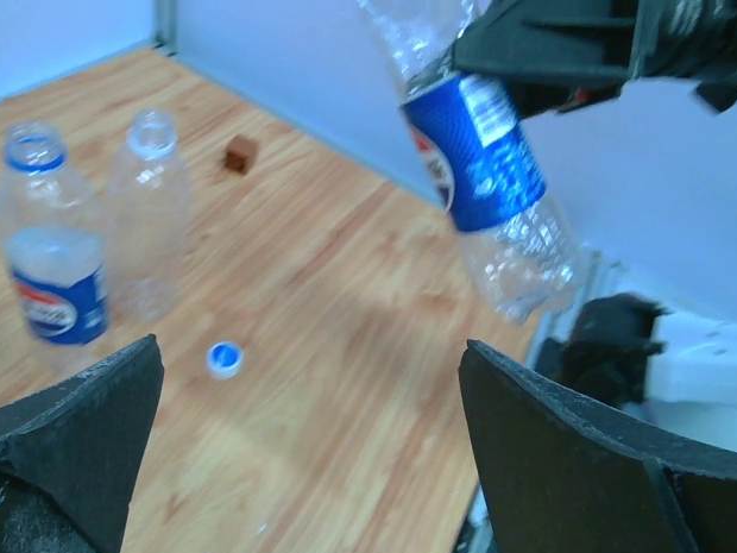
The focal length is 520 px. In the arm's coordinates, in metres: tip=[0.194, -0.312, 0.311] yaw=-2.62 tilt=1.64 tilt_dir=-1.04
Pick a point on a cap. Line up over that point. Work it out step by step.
Cap: pixel (224, 357)
Going straight down, the gripper lands: below the image
Error right in the image ≈ -0.025 m
Error up in the image ≈ 0.186 m
Image right, in the arm's axes = (cos(yaw), sin(yaw)) = (cos(-2.62), sin(-2.62)) = (-0.867, -0.498)
Image up, in the arm's axes = (-sin(yaw), cos(yaw)) = (0.498, -0.867)
Move = error right * image right + error up * image up = -0.025 * (-0.867, -0.498) + 0.186 * (0.498, -0.867) = (0.114, -0.149) m
Goal = tip + move = (0.194, -0.312) + (0.114, -0.149) = (0.308, -0.461) m
Distance to move = sqrt(0.114^2 + (-0.149)^2) = 0.188 m
Lined up before moving (within 0.02 m)? 0.188 >= 0.02, so no
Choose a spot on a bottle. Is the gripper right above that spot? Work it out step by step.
Bottle: pixel (518, 238)
Going straight down, the gripper lands: below the image
Error right in the image ≈ 0.118 m
Error up in the image ≈ 0.115 m
Image right, in the arm's axes = (cos(yaw), sin(yaw)) = (cos(-2.62), sin(-2.62)) = (-0.867, -0.498)
Image up, in the arm's axes = (-sin(yaw), cos(yaw)) = (0.498, -0.867)
Move = error right * image right + error up * image up = 0.118 * (-0.867, -0.498) + 0.115 * (0.498, -0.867) = (-0.045, -0.158) m
Goal = tip + move = (0.194, -0.312) + (-0.045, -0.158) = (0.149, -0.470) m
Distance to move = sqrt((-0.045)^2 + (-0.158)^2) = 0.164 m
Lined up (within 0.02 m)? 0.164 >= 0.02, so no
